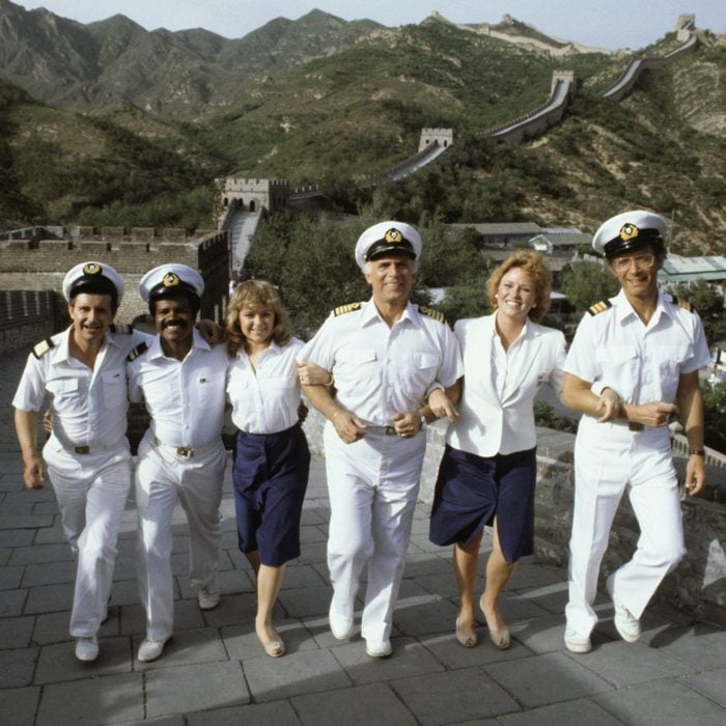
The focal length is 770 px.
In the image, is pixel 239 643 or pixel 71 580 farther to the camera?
pixel 71 580

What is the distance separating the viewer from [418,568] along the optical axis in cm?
432

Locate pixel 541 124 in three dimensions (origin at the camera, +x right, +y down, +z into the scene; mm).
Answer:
(18236, -24262, 78438)

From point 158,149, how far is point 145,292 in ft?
209

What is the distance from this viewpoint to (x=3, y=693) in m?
2.91

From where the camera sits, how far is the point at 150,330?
1895cm

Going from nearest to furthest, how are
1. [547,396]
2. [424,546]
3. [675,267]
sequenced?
[424,546] → [547,396] → [675,267]

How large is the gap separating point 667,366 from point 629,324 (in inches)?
9.1

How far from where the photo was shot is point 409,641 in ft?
11.1

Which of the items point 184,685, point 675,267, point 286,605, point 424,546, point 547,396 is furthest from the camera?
point 675,267

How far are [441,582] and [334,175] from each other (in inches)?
2089

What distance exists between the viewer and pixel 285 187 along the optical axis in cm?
4734

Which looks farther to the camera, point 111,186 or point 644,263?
point 111,186

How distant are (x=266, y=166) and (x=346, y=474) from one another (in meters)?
68.8

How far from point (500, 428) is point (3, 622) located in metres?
2.44

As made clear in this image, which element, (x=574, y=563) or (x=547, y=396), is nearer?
(x=574, y=563)

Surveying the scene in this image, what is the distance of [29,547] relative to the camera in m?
4.76

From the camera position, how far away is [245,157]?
78.1 m

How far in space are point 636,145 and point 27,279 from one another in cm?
7289

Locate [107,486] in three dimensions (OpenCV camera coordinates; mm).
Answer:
(-1090, 528, 3281)

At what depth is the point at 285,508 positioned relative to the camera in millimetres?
3301

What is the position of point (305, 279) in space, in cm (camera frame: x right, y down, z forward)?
(-218, -316, 2912)

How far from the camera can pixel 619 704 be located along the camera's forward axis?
2848 mm
